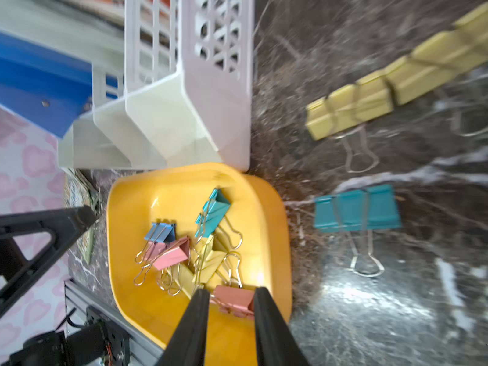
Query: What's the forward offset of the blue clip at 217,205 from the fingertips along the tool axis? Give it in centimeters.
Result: 12.7 centimeters
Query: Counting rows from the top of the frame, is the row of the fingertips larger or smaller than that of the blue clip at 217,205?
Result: larger
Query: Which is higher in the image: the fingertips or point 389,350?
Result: the fingertips
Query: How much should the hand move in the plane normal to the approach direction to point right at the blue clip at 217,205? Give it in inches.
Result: left: 0.5 inches / down: 1.2 inches
